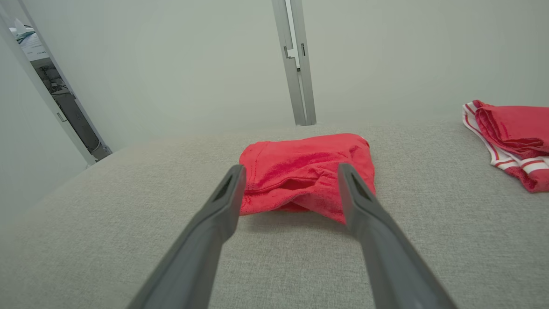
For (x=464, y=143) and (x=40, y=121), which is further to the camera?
(x=40, y=121)

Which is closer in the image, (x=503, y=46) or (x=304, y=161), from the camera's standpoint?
(x=304, y=161)

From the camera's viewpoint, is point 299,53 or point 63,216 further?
point 299,53

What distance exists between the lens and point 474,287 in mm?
167

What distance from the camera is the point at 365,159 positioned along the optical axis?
0.274m

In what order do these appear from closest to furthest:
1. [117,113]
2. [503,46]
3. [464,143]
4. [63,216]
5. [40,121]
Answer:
[464,143], [63,216], [503,46], [40,121], [117,113]

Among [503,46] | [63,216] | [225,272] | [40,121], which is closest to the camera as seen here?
[225,272]

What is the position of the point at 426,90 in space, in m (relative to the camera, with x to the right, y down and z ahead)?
(0.447, -0.187, 0.654)

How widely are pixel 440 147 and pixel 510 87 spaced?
527 millimetres

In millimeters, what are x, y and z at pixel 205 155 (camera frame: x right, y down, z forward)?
(-132, 3, 450)

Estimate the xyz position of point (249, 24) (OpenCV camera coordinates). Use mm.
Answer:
(-75, -393, 694)

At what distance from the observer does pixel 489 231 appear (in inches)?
7.79

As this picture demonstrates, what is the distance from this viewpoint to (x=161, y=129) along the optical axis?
1.014 metres

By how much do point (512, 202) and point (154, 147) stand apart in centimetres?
64.6

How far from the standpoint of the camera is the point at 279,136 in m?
0.465

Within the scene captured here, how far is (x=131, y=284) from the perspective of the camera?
0.805 ft

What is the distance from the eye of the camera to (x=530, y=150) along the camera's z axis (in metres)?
0.237

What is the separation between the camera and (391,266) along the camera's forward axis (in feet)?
0.205

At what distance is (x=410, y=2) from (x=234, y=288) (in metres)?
0.726

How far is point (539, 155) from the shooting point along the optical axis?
9.12 inches

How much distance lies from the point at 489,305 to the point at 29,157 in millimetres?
1148

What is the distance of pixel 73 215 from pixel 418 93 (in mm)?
858

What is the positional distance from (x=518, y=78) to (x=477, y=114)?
45.9cm
